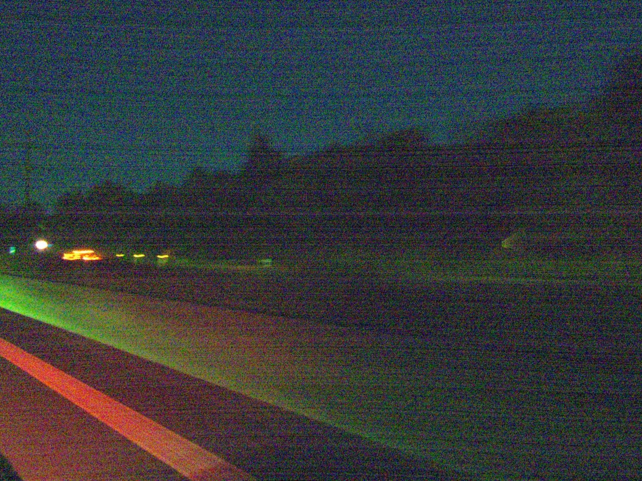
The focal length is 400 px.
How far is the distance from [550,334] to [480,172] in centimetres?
2842

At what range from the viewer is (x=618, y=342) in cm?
258

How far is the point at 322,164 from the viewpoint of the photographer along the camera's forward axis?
35480 millimetres

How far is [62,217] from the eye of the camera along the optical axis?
75.5 metres

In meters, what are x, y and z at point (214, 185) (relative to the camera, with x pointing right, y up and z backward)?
(-14.11, 7.02, -51.79)

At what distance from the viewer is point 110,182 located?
69.5 meters

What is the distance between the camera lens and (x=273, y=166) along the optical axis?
1776 inches

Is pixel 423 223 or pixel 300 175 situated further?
pixel 300 175

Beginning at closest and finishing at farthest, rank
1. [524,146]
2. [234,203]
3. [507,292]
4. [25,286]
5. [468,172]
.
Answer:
1. [507,292]
2. [25,286]
3. [468,172]
4. [524,146]
5. [234,203]

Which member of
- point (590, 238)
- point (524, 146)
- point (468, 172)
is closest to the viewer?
point (590, 238)

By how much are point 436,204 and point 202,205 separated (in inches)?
1271

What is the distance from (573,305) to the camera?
117 inches

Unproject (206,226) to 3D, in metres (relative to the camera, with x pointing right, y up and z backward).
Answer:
(-13.19, 1.57, -44.91)

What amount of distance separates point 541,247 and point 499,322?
22856 millimetres

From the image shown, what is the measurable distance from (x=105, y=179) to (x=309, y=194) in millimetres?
50643

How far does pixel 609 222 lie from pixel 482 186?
7386 mm

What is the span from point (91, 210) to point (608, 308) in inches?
2986

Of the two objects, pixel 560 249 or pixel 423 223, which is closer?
pixel 560 249

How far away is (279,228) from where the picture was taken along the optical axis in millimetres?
39327

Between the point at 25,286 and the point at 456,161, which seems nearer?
the point at 25,286

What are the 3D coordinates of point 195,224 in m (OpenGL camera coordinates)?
(-15.31, 1.95, -47.81)

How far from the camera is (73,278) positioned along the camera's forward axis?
319 inches

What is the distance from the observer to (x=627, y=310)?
2.66m
